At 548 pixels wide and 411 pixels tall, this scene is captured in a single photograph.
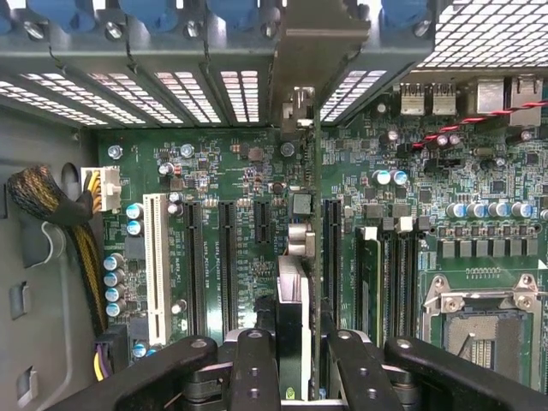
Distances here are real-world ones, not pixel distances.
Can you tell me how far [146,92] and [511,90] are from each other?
0.580 ft

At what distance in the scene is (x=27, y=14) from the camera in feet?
0.274

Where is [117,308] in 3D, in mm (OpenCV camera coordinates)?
(-89, 57, 193)

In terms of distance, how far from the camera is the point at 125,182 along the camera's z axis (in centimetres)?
19.6

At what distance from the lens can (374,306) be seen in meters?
0.188

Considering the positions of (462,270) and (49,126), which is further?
(462,270)

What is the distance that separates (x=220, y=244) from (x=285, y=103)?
0.332 ft

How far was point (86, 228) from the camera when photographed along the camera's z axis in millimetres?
177

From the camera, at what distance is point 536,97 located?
0.173m

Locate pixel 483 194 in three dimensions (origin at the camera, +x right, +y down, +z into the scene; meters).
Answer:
(0.128, -0.009, 0.204)

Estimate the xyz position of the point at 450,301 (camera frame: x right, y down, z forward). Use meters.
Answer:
(0.107, 0.055, 0.201)

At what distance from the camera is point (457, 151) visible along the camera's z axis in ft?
0.660

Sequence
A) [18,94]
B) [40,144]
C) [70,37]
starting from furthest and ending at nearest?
[40,144]
[18,94]
[70,37]

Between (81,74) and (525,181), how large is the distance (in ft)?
0.779

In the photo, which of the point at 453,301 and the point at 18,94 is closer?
the point at 18,94

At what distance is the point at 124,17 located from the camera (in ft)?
0.279

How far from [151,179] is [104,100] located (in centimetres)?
6.9

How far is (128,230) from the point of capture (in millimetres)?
191

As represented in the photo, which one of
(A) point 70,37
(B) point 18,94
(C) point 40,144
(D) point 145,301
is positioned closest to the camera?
(A) point 70,37

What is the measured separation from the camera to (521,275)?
20.7 cm

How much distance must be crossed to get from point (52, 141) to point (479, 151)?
23.4cm

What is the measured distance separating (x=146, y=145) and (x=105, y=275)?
7.9cm

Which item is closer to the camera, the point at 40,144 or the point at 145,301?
the point at 40,144
